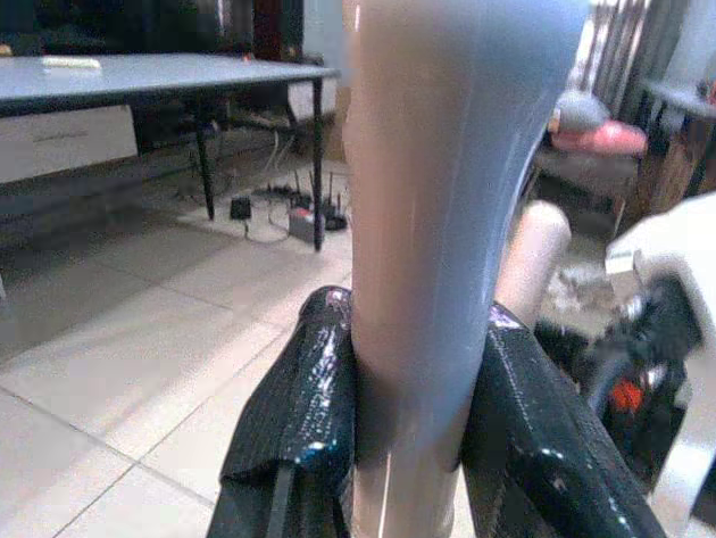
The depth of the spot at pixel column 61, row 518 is 76 cm.
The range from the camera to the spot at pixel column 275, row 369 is 8 cm.
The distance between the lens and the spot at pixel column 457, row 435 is 7 cm.
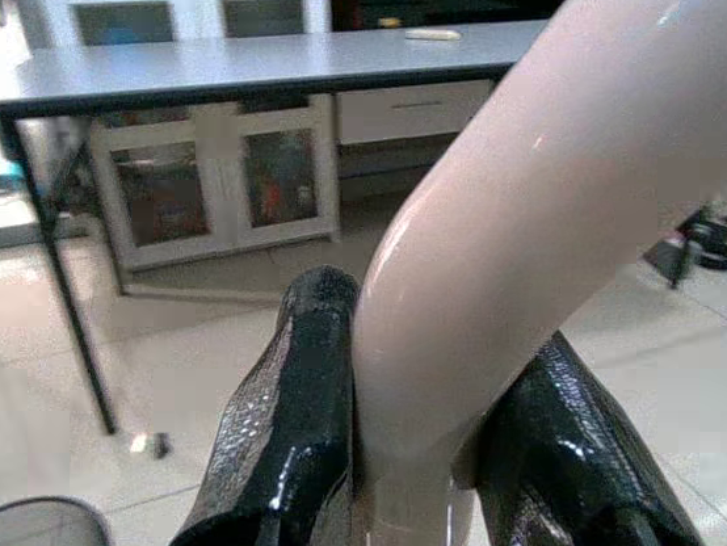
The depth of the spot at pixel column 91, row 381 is 93 cm.
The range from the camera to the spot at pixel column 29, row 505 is 66 cm.
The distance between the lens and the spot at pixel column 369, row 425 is 7 cm.
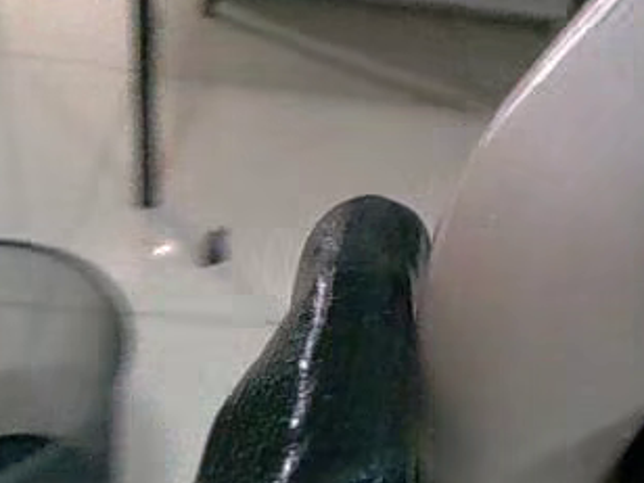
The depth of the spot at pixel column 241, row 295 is 94 cm.
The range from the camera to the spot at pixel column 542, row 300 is 6 cm.
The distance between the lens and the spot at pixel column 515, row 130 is 6 cm.
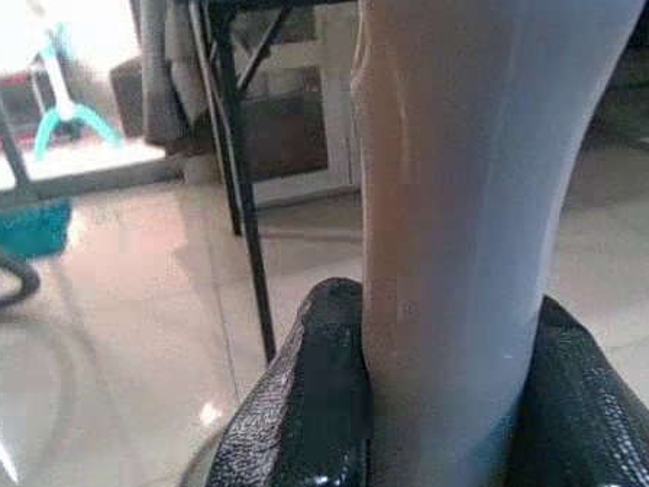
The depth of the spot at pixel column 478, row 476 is 7 cm.
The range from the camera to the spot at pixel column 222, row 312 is 116 cm.
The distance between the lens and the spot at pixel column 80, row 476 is 88 cm.
